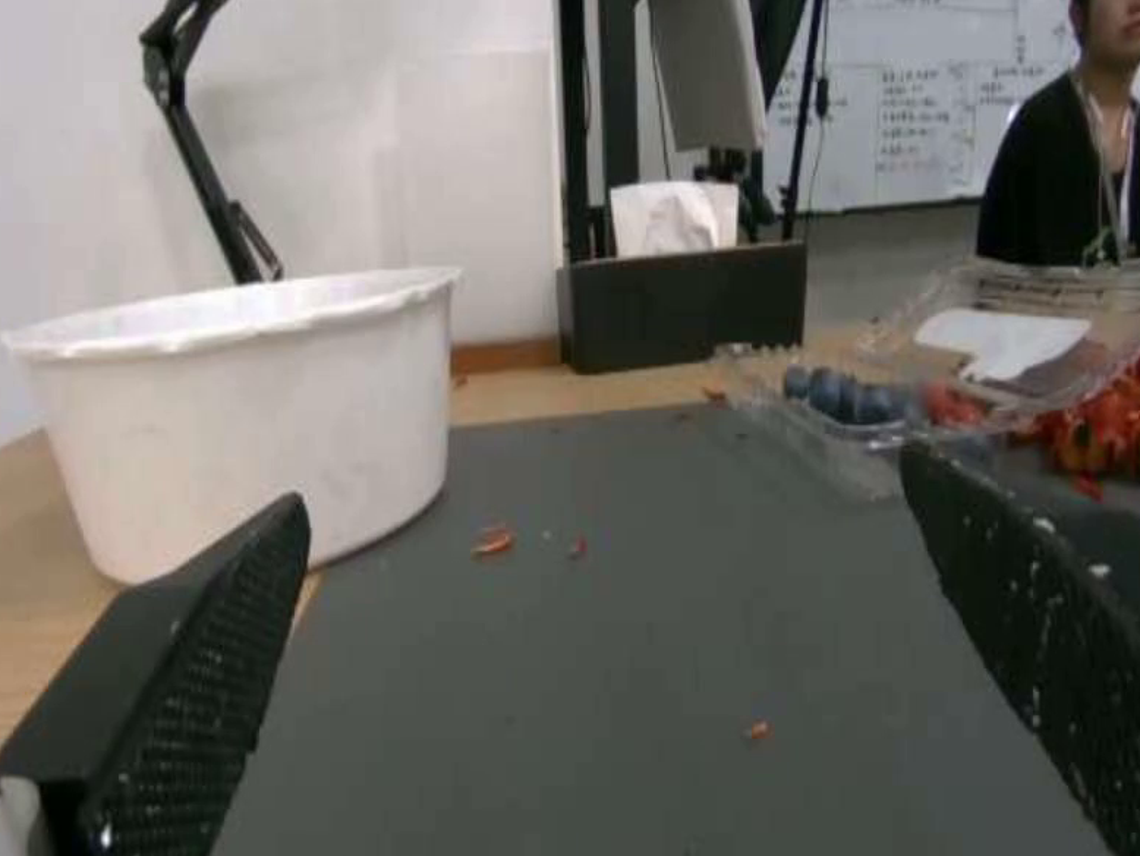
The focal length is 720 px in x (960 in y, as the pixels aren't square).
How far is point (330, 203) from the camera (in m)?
0.728
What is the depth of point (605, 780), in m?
0.192
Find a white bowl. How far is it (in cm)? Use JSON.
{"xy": [263, 409], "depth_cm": 29.2}
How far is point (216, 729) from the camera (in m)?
0.092
